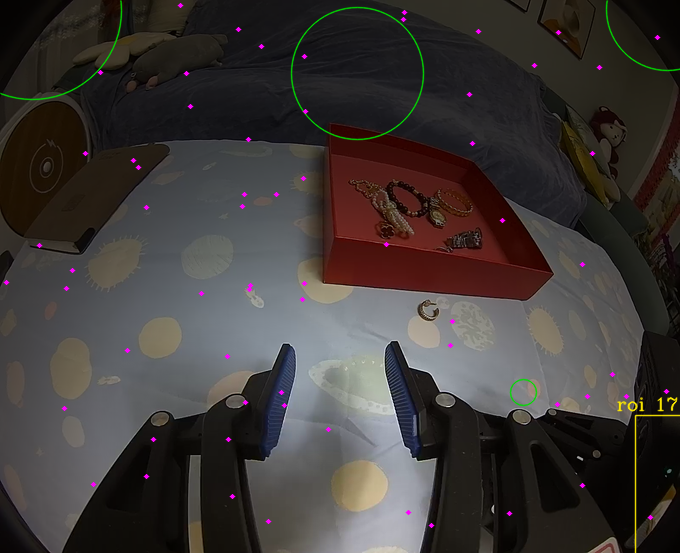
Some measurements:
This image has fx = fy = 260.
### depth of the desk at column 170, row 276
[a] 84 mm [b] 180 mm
b

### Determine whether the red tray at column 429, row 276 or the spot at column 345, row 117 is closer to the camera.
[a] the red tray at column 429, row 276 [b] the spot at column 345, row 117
a

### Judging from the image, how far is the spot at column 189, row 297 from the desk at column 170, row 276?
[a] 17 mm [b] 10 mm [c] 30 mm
c

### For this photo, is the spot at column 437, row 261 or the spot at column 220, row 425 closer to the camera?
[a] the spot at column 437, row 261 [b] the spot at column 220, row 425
b

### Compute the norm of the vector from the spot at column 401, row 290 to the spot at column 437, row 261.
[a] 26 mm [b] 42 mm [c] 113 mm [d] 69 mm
b

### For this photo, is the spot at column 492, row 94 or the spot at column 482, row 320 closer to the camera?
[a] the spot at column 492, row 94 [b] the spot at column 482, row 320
b

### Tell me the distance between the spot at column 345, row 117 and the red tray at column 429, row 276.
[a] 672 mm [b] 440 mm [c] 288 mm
a

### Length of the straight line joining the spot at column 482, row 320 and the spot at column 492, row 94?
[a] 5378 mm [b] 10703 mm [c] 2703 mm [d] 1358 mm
d

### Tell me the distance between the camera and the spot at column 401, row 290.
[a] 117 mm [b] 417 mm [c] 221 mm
c

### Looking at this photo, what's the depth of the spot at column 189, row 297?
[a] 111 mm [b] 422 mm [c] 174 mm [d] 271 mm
c

